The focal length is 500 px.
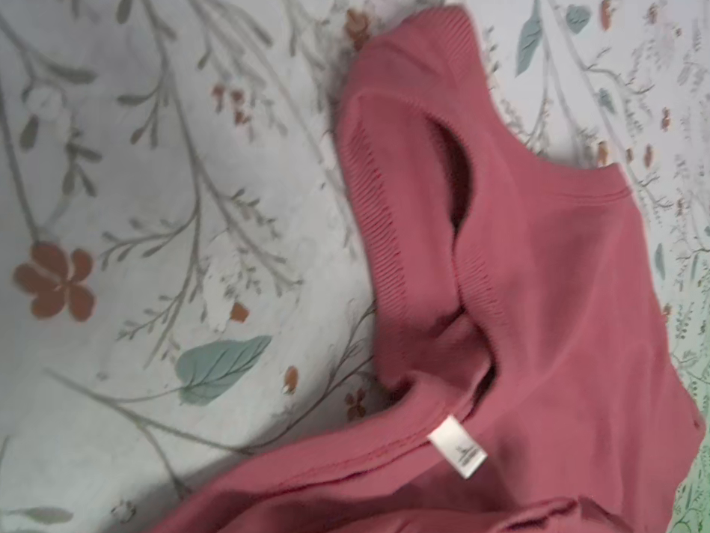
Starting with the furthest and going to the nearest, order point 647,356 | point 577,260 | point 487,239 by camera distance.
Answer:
point 647,356, point 577,260, point 487,239

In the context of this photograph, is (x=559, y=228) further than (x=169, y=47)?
Yes

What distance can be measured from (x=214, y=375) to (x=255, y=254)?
36 millimetres

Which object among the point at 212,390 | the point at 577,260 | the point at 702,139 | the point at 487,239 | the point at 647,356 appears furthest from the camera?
the point at 702,139

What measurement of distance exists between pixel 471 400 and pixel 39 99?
0.160 m

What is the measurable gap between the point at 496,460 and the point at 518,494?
0.093 ft

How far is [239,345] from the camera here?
0.492 ft

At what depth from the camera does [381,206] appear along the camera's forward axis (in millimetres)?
182

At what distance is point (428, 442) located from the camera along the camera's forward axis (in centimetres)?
17.9

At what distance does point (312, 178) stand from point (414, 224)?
0.153ft

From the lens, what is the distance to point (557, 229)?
9.84 inches

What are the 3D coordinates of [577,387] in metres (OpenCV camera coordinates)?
(0.124, 0.064, 0.274)

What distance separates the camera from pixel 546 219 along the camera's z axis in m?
0.247

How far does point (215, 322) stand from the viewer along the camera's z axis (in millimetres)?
145

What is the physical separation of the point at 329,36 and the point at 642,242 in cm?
23.9

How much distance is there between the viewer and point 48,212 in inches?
4.72

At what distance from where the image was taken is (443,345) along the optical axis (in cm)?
19.8

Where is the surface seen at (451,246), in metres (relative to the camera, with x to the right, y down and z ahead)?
(0.039, -0.007, 0.205)

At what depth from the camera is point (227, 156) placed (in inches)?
5.78

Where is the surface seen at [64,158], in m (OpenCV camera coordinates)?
(-0.068, -0.023, 0.122)

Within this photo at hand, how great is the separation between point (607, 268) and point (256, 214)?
0.212m

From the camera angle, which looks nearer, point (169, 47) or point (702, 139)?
point (169, 47)

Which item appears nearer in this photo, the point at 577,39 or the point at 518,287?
the point at 518,287
